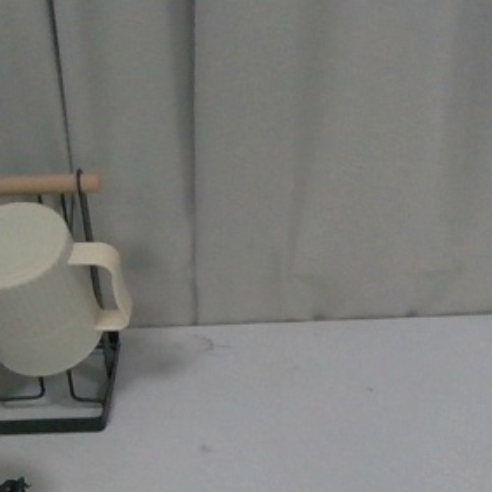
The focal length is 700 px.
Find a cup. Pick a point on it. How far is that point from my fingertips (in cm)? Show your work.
Where the fingertips would meet: at (282, 483), depth ≈ 10.0 cm
Cup: at (20, 266), depth ≈ 42.0 cm
Ahead = object depth - fingertip depth = 42.0 - 10.0 = 32.0 cm
Right of the fingertips ≈ -13.3 cm
Down from the fingertips ≈ -6.0 cm
Straight-line distance = √(ahead² + right² + down²) = √(32.0² + (-13.3)² + (-6.0)²) = 35.2 cm
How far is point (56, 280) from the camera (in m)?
0.429
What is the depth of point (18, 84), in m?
0.491
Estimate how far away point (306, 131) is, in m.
0.531
